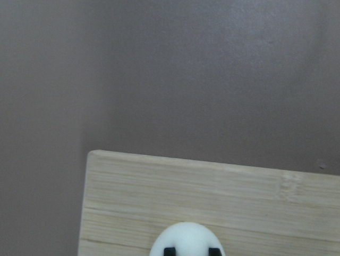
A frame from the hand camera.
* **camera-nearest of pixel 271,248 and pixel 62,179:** pixel 271,248
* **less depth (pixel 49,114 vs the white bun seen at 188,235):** the white bun seen at 188,235
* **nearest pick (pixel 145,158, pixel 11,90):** pixel 145,158
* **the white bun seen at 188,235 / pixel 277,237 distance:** 6 cm
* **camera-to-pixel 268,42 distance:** 19 cm
